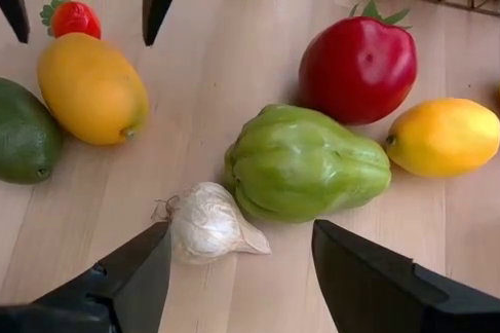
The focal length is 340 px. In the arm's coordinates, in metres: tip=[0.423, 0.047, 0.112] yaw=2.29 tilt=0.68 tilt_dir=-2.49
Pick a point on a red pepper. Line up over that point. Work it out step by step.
Red pepper: at (356, 67)
Going straight down, the gripper lands at: (214, 269)
Offset right in the picture ~ 0.078 m
Offset up in the picture ~ 0.111 m
Picture right, in the arm's axes = (cos(yaw), sin(yaw)) = (cos(2.29), sin(2.29)) = (-0.659, 0.752)
Picture up, in the arm's axes = (-sin(yaw), cos(yaw)) = (-0.752, -0.659)
Move = offset right * picture right + offset up * picture up = 0.078 * (-0.659, 0.752) + 0.111 * (-0.752, -0.659) = (-0.135, -0.014) m
Goal = tip + move = (0.423, 0.047) + (-0.135, -0.014) = (0.288, 0.033) m
Distance to move = sqrt((-0.135)**2 + (-0.014)**2) = 0.136 m
Lined up already (within 0.02 m)? 0.136 >= 0.02, so no
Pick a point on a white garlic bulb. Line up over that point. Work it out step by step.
White garlic bulb: at (207, 221)
Going straight down, the gripper lands at: (214, 269)
Offset right in the picture ~ -0.007 m
Offset up in the picture ~ 0.022 m
Picture right, in the arm's axes = (cos(yaw), sin(yaw)) = (cos(2.29), sin(2.29)) = (-0.659, 0.752)
Picture up, in the arm's axes = (-sin(yaw), cos(yaw)) = (-0.752, -0.659)
Move = offset right * picture right + offset up * picture up = -0.007 * (-0.659, 0.752) + 0.022 * (-0.752, -0.659) = (-0.012, -0.020) m
Goal = tip + move = (0.423, 0.047) + (-0.012, -0.020) = (0.411, 0.027) m
Distance to move = sqrt((-0.012)**2 + (-0.020)**2) = 0.023 m
Lined up already (within 0.02 m)? 0.023 >= 0.02, so no
